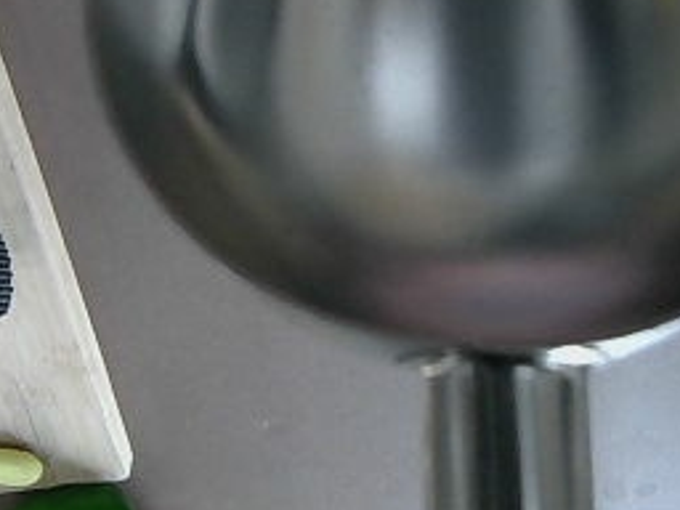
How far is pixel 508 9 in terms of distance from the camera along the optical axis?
12.0 cm

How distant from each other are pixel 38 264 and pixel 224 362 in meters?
0.10

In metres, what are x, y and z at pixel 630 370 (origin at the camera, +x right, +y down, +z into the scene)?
(0.134, 0.053, 0.564)

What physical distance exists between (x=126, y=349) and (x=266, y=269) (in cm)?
42.3

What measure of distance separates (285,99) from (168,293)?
403 millimetres

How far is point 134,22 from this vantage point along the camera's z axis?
137mm

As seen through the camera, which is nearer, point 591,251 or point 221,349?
point 591,251

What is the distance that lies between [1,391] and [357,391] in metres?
0.15

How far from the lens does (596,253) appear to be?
120 mm

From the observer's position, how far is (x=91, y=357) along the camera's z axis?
53.0cm

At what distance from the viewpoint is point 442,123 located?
119 mm

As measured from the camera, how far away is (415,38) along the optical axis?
0.12 m

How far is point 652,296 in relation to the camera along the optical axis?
0.12 m

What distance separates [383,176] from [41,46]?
1.117ft

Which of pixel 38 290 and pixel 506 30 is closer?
pixel 506 30

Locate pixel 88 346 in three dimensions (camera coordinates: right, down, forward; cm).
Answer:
(-10.5, 3.8, 52.6)

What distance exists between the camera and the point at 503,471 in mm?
109

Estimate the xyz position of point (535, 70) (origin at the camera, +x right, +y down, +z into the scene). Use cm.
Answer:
(1.9, -1.8, 12.0)

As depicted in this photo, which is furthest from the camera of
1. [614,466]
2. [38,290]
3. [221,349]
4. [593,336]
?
[614,466]

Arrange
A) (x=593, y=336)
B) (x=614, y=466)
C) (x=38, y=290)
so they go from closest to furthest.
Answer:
1. (x=593, y=336)
2. (x=38, y=290)
3. (x=614, y=466)

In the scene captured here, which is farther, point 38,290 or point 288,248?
point 38,290

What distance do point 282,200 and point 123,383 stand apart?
1.462 feet

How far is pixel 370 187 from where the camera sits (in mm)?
121
